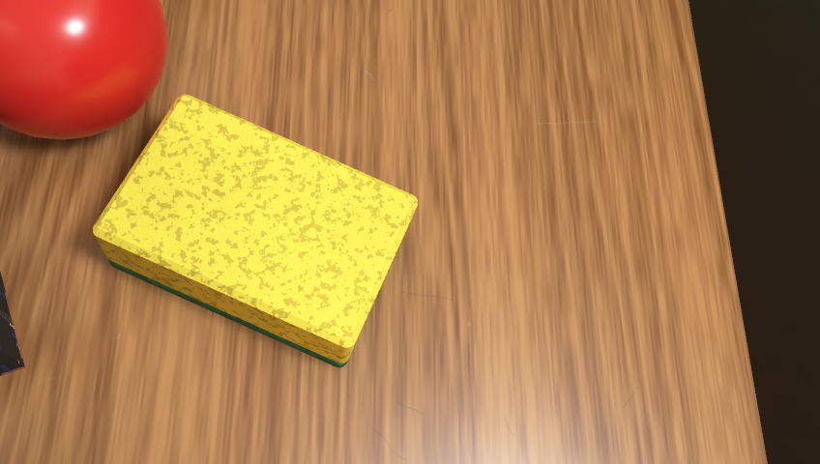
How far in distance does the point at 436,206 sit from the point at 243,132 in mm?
77

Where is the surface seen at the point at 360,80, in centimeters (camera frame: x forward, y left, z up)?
(30.5, 2.0, 6.0)

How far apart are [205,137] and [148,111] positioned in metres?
0.047

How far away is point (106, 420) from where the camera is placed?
24.3 cm

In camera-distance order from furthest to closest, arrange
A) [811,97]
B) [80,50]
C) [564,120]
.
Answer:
[811,97], [564,120], [80,50]

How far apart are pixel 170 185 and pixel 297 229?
0.137ft

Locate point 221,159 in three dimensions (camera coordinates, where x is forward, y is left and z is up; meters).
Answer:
(0.249, 0.060, 0.023)

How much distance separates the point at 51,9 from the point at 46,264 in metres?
0.084

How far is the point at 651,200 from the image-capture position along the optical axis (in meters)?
0.306

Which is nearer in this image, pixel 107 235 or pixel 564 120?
pixel 107 235

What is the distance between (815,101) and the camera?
1.549ft

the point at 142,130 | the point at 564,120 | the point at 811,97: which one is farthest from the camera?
the point at 811,97

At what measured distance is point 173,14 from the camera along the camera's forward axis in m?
0.303

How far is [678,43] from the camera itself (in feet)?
1.113

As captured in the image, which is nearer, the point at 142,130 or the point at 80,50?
the point at 80,50

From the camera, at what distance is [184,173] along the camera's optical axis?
24.5 cm

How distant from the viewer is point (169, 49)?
0.973 feet

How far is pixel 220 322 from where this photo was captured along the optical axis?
26.0 centimetres

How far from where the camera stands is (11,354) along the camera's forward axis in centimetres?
23.2

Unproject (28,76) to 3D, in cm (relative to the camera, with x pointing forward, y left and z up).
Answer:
(22.7, 11.2, 4.5)

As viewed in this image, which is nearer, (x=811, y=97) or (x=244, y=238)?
(x=244, y=238)

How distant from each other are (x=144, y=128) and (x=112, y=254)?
5.8 cm

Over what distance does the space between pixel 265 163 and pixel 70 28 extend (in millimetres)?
69
